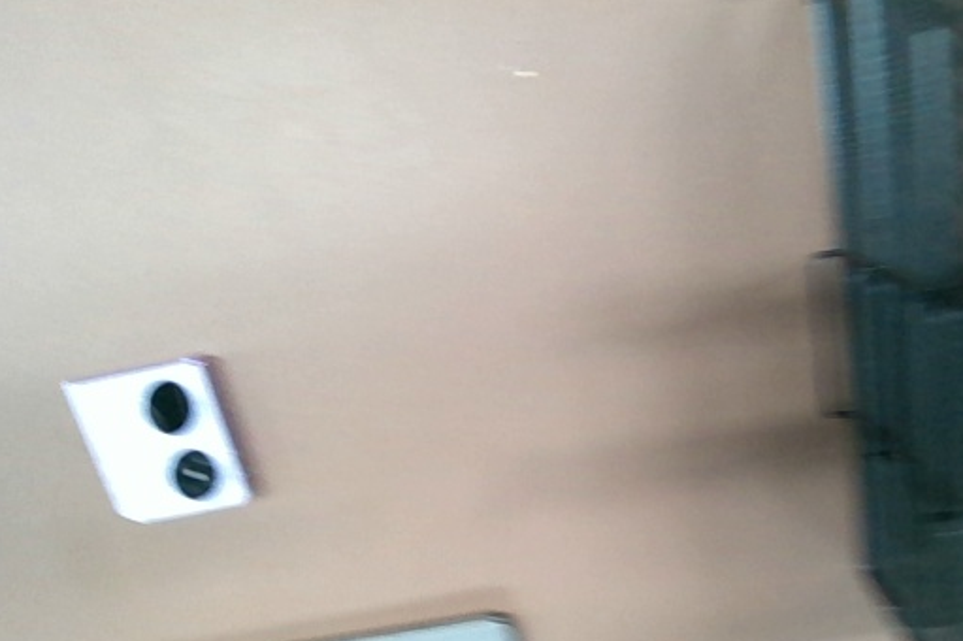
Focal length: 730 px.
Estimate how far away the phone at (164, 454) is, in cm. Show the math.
Real size ≈ 9.0 cm
Endpoints: (132, 369), (187, 515)
Size in the image = √((187 − 132)² + (515 − 369)²) = 156 px
Distance = focal length × real size / size in the image = 730 × 9.0 / 156 = 42.1 cm
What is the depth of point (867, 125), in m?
0.30
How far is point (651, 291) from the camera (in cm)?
38.9
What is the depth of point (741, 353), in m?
0.40
